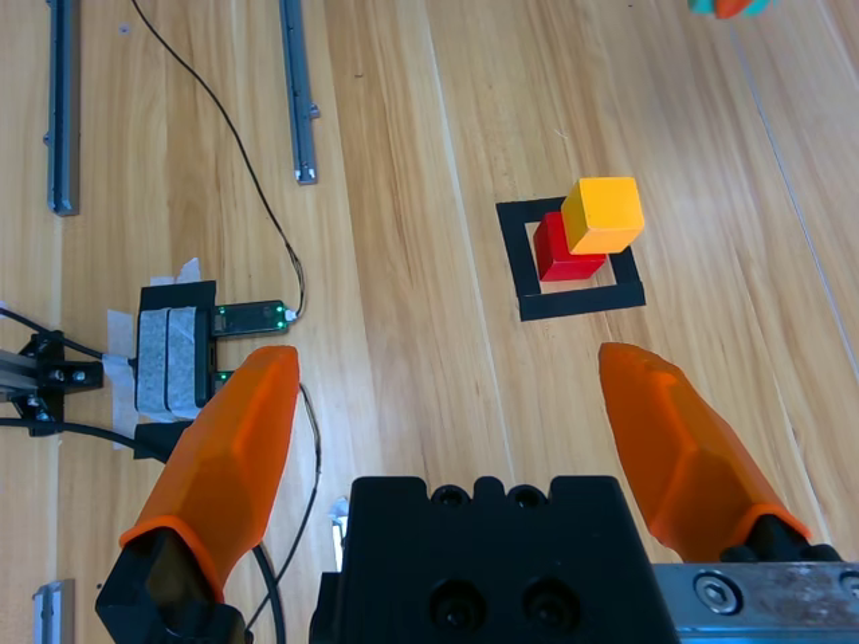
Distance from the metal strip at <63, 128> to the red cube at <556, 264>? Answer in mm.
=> About 405 millimeters
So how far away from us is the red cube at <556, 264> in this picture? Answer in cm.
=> About 38.6 centimeters
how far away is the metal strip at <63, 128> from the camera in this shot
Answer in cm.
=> About 41.8 centimeters
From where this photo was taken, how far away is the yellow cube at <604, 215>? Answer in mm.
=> About 343 millimeters
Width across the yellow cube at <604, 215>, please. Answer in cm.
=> About 5.3 centimeters
